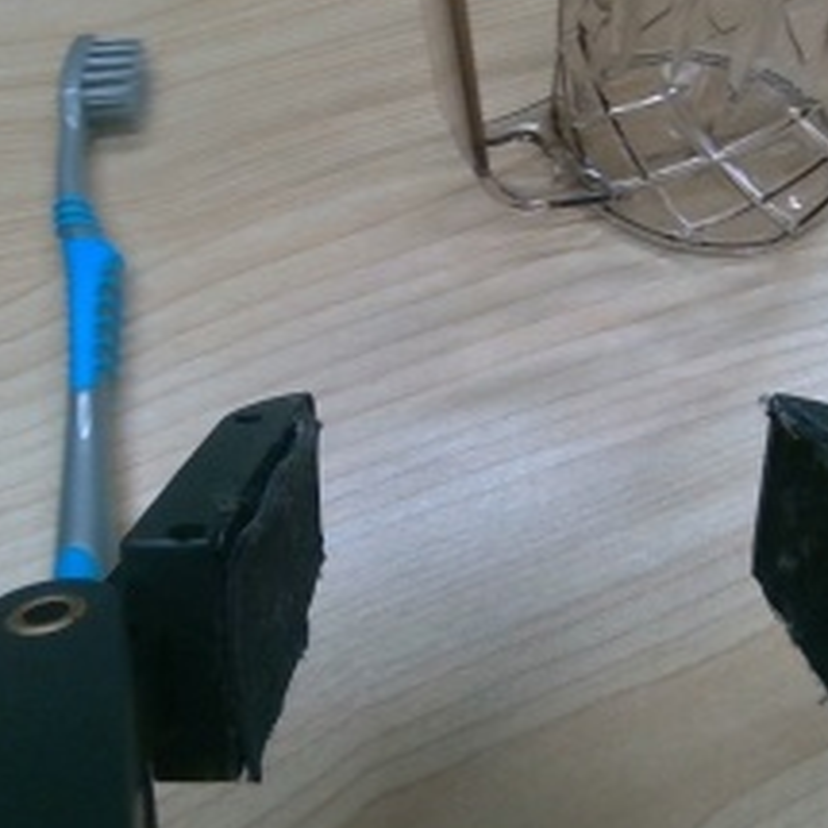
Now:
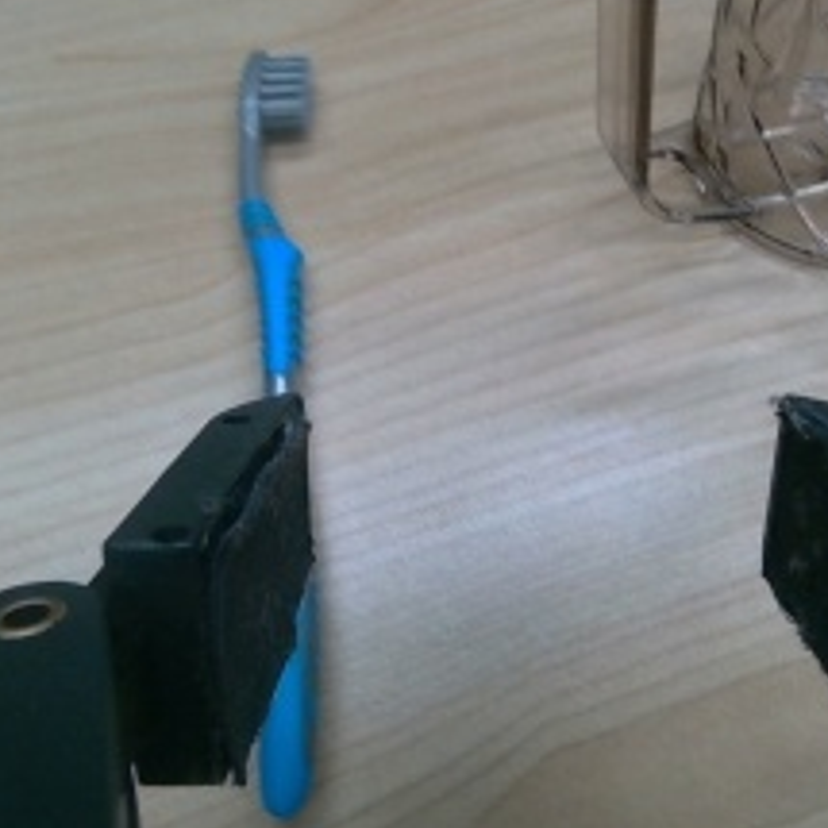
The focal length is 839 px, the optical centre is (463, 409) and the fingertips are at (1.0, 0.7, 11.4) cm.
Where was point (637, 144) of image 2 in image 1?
[470, 130]
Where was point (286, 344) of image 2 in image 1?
[95, 357]
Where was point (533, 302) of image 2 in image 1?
[378, 299]
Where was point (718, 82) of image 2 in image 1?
[566, 61]
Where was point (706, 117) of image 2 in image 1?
[561, 97]
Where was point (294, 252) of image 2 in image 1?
[111, 254]
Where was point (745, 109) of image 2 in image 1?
[591, 89]
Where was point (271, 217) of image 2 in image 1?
[90, 217]
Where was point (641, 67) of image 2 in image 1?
[459, 52]
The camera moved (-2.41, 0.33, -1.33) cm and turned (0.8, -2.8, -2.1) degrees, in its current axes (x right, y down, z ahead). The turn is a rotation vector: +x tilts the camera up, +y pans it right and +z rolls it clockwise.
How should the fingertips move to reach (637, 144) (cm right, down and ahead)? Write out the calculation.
Match in image 1: (470, 130)
Lens distortion: small
Without the rotation = (470, 130) rotated by (-0.8, 2.8, 2.1) degrees = (521, 144)
Shift in x = 521 - 637 = -116 px
Pixels from centre = 521 - 463 = 58 px
Depth = (focal length × move right - pixels from centre × move ahead) / shift = (839 × (-2.41) - 58 × (-1.33)) / (-116) = (-2021.99 - (-77.14)) / (-116) = -1944.85 / (-116) = 16.8 cm
Right of the camera = (x - centre x) × depth / focal length = (637 - 463) × 16.8 / 839 = 3.5 cm
Down from the camera = (y - centre y) × depth / focal length = (144 - 409) × 16.8 / 839 = -5.3 cm
From the fingertips = (right, down, depth) - fingertips = (3.5, -5.3, 16.8) - (1.0, 0.7, 11.4) = (2.5, -6.0, 5.4) cm
Between the fingers? no
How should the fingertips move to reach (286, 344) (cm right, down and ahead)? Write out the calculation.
Match in image 1: (95, 357)
Lens distortion: small
Without the rotation = (95, 357) rotated by (-0.8, 2.8, 2.1) degrees = (145, 357)
Shift in x = 145 - 286 = -141 px
Pixels from centre = 145 - 463 = -318 px
Depth = (focal length × move right - pixels from centre × move ahead) / shift = (839 × (-2.41) - (-318) × (-1.33)) / (-141) = (-2021.99 - 422.94) / (-141) = -2444.93 / (-141) = 17.3 cm
Right of the camera = (x - centre x) × depth / focal length = (286 - 463) × 17.3 / 839 = -3.6 cm
Down from the camera = (y - centre y) × depth / focal length = (344 - 409) × 17.3 / 839 = -1.3 cm
From the fingertips = (right, down, depth) - fingertips = (-3.6, -1.3, 17.3) - (1.0, 0.7, 11.4) = (-4.6, -2.0, 5.9) cm
Between the fingers? no
